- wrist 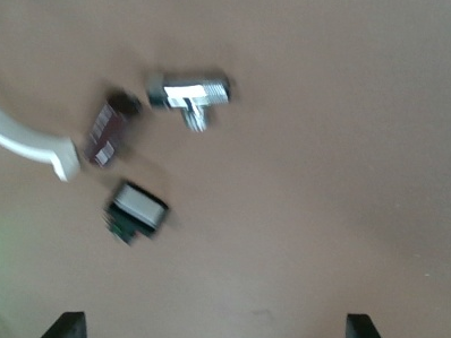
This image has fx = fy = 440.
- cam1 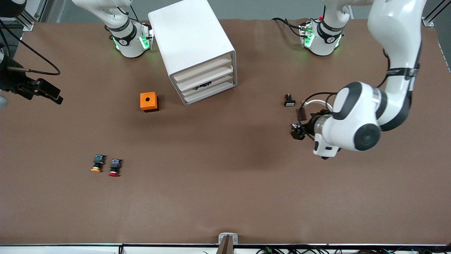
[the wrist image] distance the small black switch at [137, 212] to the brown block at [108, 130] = 8 centimetres
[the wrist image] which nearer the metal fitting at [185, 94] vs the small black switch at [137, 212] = The metal fitting
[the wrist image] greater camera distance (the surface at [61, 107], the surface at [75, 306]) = The surface at [75, 306]
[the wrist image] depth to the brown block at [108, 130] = 34 centimetres
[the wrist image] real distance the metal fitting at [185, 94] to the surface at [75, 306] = 36 centimetres
